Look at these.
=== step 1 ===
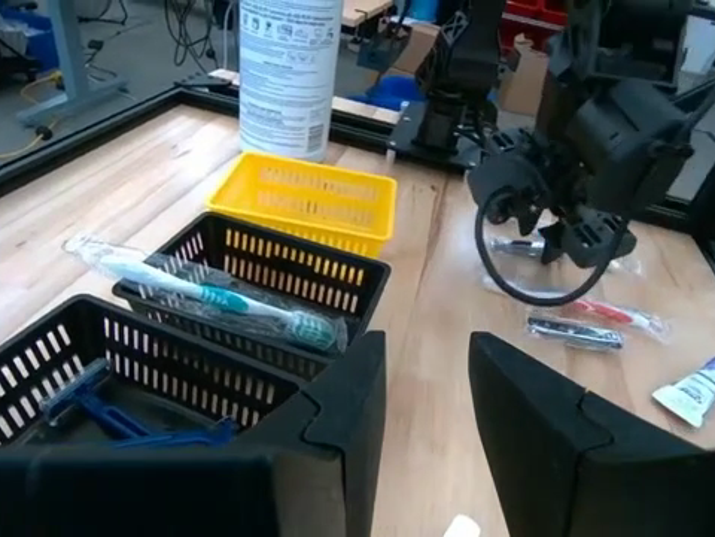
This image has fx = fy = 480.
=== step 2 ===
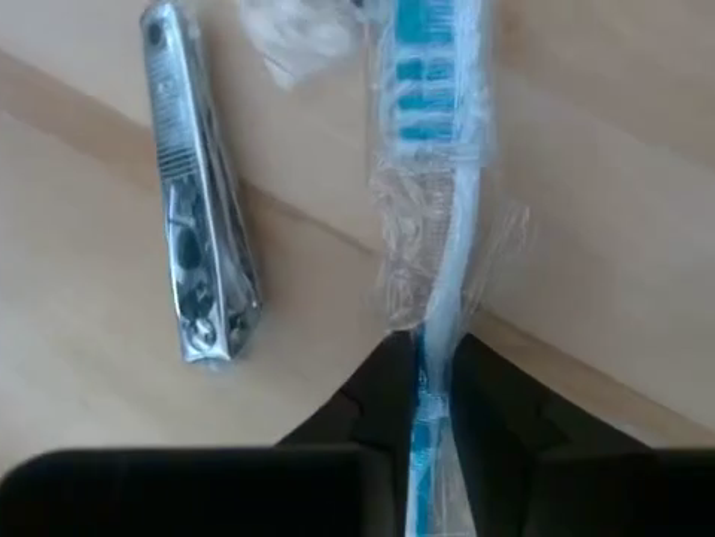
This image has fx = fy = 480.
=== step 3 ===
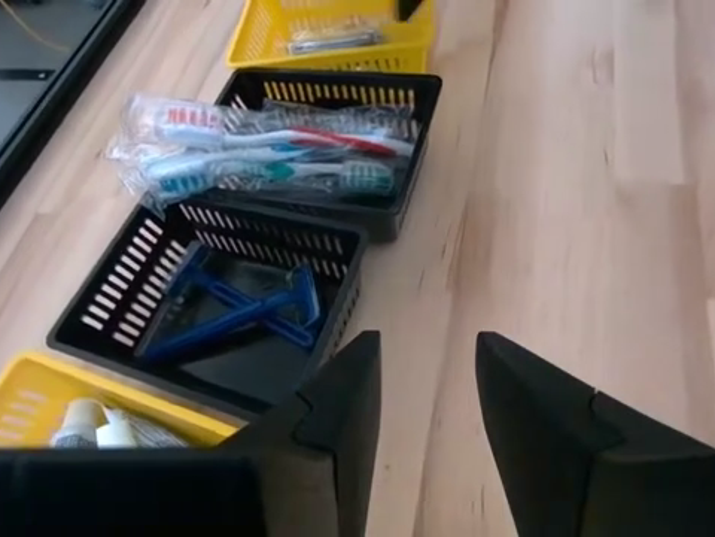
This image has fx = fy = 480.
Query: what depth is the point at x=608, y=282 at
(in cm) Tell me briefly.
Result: Its depth is about 27.0 cm.
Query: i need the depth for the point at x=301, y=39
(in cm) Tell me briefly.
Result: 43.0 cm, roughly.
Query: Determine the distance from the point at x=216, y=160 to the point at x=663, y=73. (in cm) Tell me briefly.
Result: Roughly 31.9 cm.
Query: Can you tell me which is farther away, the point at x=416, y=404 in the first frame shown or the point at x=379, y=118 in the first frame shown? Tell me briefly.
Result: The point at x=379, y=118 in the first frame shown, it's more distant.
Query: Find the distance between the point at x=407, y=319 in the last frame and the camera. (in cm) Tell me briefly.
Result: Its depth is about 28.6 cm.
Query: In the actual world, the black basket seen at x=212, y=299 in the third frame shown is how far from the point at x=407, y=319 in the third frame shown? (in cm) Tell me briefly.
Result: I get 13.1 cm.
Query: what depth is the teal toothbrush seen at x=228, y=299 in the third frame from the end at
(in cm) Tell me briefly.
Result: Around 32.6 cm.
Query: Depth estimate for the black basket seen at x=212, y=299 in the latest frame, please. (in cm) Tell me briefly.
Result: Close to 32.4 cm.
